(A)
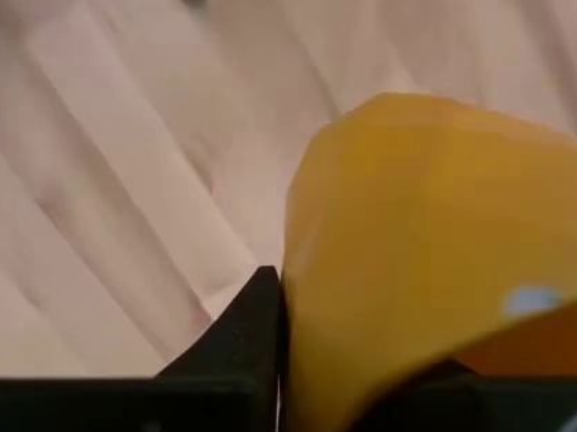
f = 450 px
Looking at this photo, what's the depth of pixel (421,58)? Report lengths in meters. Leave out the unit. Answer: 0.27
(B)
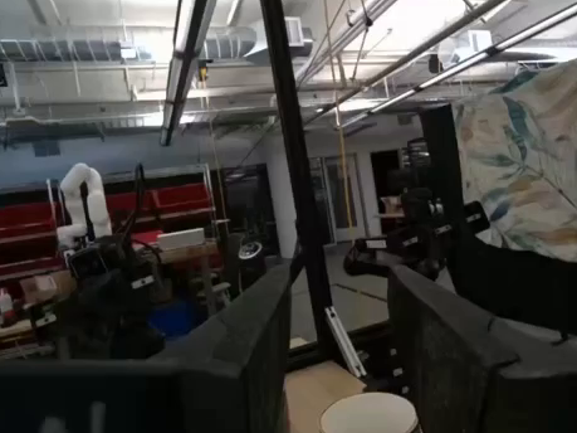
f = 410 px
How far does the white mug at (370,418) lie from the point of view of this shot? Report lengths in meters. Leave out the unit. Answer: 0.38
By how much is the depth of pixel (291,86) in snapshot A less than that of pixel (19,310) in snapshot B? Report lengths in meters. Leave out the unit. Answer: 2.03
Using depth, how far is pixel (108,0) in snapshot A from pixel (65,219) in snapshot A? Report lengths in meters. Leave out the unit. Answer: 0.13
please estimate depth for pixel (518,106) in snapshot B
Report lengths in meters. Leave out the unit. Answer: 2.37
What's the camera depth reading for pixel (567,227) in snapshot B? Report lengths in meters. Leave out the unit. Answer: 2.13
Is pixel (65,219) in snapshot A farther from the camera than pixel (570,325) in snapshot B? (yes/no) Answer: No.
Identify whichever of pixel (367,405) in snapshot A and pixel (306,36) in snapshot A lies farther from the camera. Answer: pixel (306,36) in snapshot A
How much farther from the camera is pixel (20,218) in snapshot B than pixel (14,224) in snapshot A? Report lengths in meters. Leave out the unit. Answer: 2.94
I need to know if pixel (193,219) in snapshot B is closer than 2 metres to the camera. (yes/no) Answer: No.
